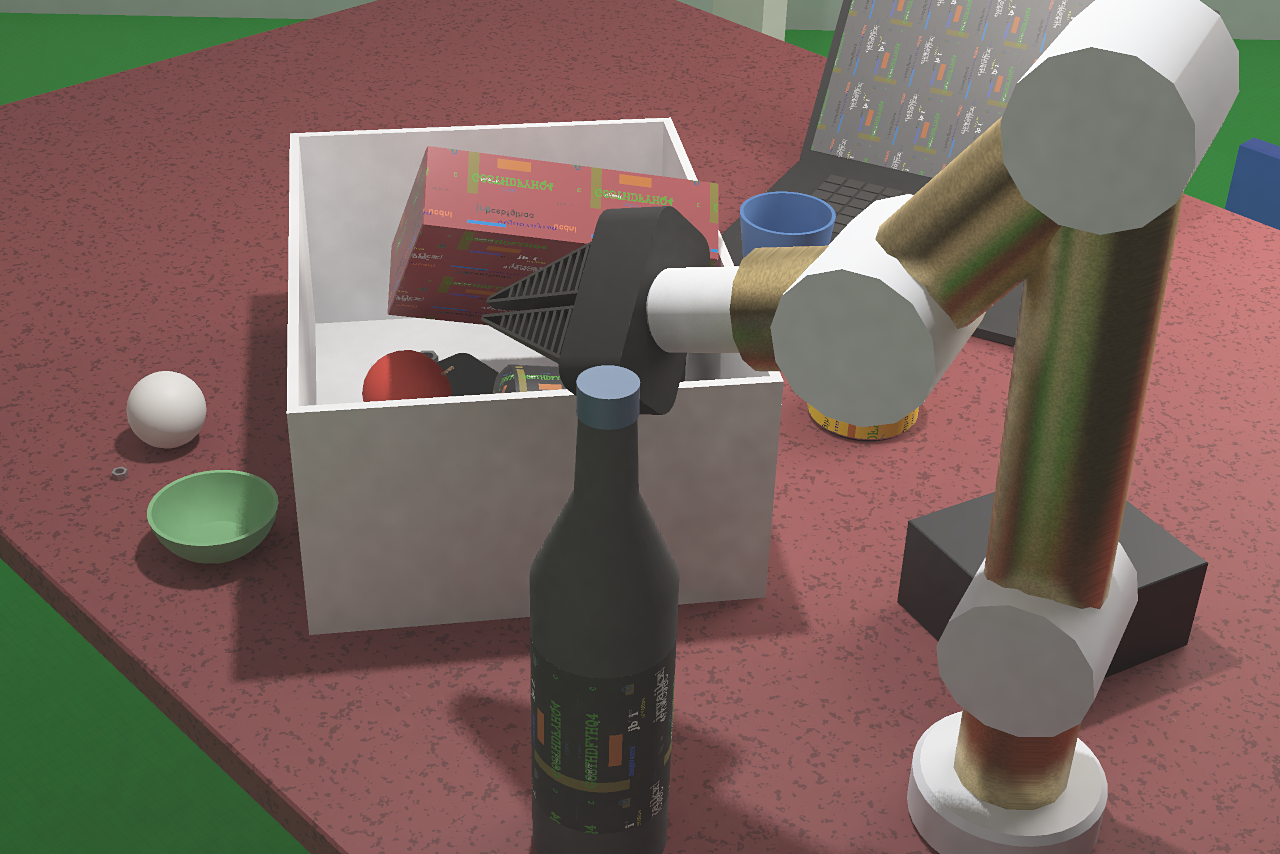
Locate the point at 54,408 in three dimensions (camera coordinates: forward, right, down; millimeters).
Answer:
(1339, -447, -14)

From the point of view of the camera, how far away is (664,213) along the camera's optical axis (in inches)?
36.71

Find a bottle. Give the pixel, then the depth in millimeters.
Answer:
(603, 644), 865 millimeters

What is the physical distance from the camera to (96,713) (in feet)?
7.530

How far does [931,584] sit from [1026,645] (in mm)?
239

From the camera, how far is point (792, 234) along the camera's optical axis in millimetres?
1403

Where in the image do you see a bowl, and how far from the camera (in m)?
(213, 515), 1.220 m

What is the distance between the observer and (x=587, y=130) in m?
1.393

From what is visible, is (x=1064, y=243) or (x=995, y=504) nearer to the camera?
(x=1064, y=243)

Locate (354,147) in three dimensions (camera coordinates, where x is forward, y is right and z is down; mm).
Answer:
(1369, -223, -218)

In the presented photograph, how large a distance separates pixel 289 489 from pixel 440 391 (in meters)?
0.129

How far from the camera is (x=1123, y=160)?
2.427ft

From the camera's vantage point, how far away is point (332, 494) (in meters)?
1.070

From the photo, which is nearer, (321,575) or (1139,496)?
(321,575)

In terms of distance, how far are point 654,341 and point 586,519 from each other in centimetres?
12.4

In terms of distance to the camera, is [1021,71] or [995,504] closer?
[995,504]

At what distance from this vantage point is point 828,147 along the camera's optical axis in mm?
1711

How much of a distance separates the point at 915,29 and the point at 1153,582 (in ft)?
2.518

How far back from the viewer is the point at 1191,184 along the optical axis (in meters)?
3.723
